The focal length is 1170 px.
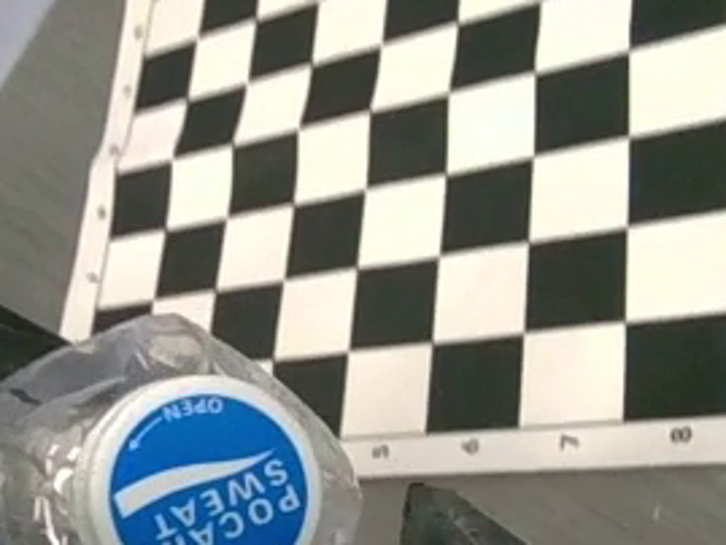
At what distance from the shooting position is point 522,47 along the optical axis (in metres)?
0.498

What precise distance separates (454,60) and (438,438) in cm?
16.8

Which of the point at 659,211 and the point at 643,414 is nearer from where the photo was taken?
the point at 643,414

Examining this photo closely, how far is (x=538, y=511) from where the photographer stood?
0.411 meters

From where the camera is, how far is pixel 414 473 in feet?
1.441

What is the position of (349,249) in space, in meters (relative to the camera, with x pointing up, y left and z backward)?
(0.009, 0.007, -0.499)

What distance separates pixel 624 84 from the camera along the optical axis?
466 millimetres

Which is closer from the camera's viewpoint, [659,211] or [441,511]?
[441,511]

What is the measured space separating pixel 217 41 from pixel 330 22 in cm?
6.8

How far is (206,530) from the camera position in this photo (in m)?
0.138

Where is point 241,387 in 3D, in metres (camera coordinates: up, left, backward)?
(-0.014, 0.015, -0.144)

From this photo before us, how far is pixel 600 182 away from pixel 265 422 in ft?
1.079

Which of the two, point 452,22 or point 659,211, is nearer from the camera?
point 659,211

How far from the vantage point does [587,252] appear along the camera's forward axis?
1.456 ft

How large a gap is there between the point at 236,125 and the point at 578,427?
0.775ft

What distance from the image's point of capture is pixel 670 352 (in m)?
0.412

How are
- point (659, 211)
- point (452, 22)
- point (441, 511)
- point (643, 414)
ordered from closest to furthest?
point (441, 511), point (643, 414), point (659, 211), point (452, 22)

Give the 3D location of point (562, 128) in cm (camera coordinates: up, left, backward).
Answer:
(5.4, -7.4, -47.1)

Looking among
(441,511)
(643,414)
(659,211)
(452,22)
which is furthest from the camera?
(452,22)

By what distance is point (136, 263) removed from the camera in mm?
563

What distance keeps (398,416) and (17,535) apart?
0.289 m

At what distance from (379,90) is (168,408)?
40.1 centimetres

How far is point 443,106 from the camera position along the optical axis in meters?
0.506
